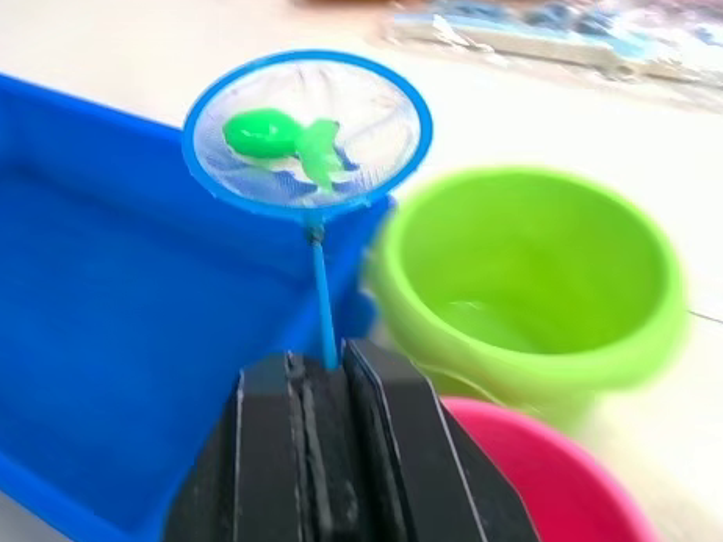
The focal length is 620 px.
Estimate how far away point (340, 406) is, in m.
0.076
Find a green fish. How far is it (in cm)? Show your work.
Position in the image: (260, 135)
Edges: (235, 115), (340, 160)
Apparent span = √((340 - 235)² + (160 - 115)²) = 114 px
Physical span ≈ 3.5 cm
Depth = focal length × physical span / apparent span = 620 × 3.5 / 114 = 19.0 cm
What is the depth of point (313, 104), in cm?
19.4
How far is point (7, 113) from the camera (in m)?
0.380
